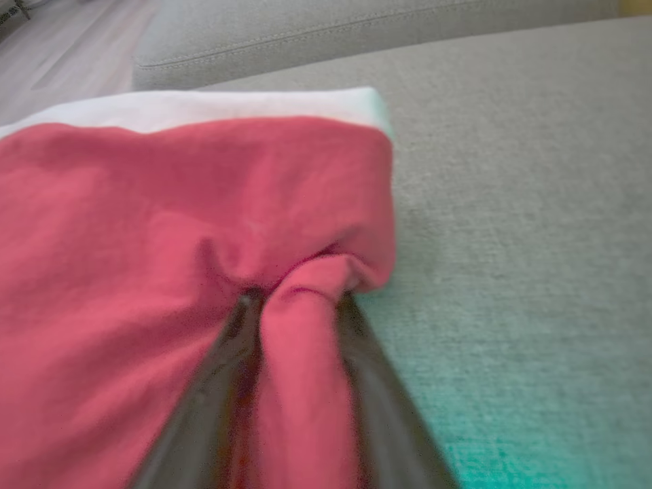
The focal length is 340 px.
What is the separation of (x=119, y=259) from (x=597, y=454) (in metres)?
0.127

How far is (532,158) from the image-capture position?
13.6 cm

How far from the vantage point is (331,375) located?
7.1 cm

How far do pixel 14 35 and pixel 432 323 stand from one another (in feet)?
9.597

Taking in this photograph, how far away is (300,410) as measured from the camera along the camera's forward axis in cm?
6.5

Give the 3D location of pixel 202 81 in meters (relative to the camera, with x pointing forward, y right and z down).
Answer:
(0.382, -0.140, -0.185)

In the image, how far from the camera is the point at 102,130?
0.095 meters

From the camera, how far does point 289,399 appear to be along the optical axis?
67 millimetres

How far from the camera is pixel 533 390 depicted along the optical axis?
3.31 inches

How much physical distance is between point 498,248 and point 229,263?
3.28 inches

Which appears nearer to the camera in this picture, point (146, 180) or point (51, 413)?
point (51, 413)

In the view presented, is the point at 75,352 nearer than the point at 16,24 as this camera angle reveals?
Yes

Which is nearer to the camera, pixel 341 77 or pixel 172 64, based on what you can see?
pixel 341 77

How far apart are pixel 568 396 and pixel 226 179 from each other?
0.103 meters

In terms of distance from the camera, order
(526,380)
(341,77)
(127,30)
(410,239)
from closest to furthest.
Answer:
(526,380) → (410,239) → (341,77) → (127,30)

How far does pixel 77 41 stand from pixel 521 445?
7.108ft

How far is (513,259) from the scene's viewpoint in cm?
10.8

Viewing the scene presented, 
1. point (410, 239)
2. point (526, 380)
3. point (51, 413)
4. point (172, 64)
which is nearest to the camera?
point (51, 413)

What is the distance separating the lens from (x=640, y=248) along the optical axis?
0.350ft

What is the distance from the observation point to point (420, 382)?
0.286ft

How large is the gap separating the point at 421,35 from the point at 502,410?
0.378 m

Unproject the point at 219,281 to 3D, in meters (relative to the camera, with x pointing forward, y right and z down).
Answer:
(0.091, -0.030, 0.010)

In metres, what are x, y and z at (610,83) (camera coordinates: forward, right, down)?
(0.167, 0.130, -0.073)
